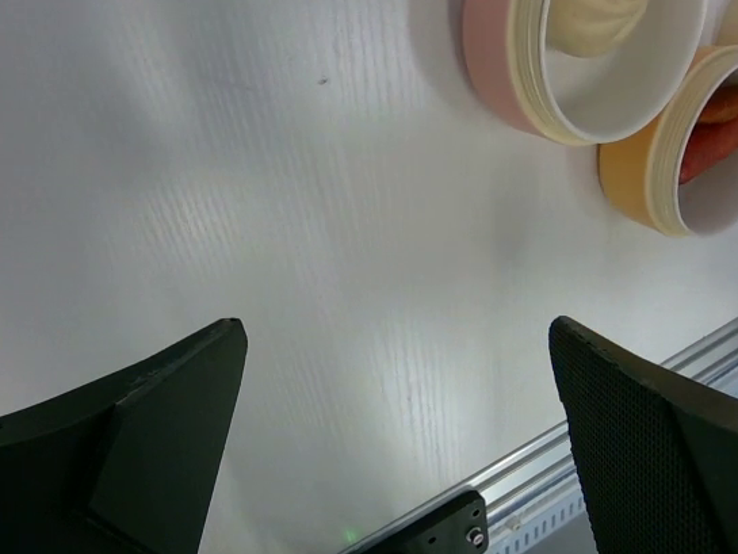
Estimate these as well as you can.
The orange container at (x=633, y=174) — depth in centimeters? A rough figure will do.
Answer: 31 centimeters
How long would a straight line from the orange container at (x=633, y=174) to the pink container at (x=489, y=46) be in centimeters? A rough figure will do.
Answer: 13 centimeters
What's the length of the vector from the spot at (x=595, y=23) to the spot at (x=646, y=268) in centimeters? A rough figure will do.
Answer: 23 centimeters
